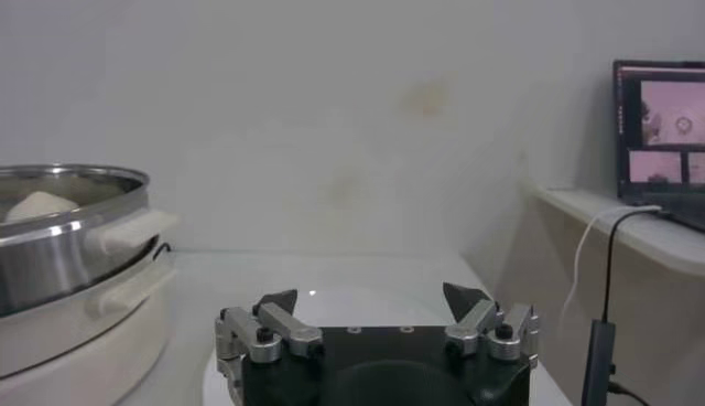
Seen from the camera, of the surface at <345, 142> and the steamer at <67, 265> the further one is the surface at <345, 142>.
Out of the surface at <109, 25> and the surface at <66, 213>, closest to the camera is the surface at <66, 213>.
From the lens, the surface at <34, 29> is about sixty-four centimetres away.
